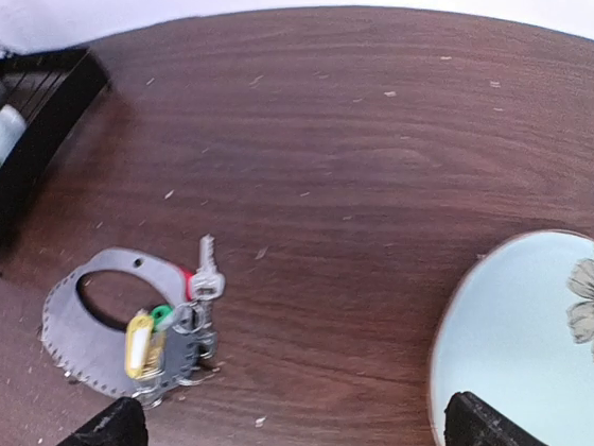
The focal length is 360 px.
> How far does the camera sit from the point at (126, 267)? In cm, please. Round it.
29
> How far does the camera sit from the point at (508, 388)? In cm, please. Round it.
19
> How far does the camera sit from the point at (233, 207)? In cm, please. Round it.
29
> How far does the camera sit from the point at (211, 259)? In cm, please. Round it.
28
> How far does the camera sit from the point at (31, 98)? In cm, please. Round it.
42
